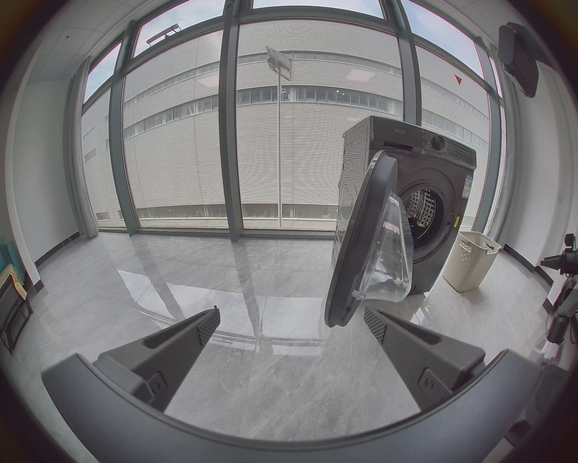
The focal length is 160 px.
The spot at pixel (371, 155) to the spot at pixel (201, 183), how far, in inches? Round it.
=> About 53 in.
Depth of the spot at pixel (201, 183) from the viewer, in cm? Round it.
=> 126 cm, roughly.
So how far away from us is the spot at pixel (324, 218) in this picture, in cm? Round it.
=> Roughly 137 cm.
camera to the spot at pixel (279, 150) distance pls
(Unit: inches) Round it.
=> It's roughly 45 in from the lens.
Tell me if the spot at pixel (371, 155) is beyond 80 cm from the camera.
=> No
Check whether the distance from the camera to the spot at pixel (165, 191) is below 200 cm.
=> Yes
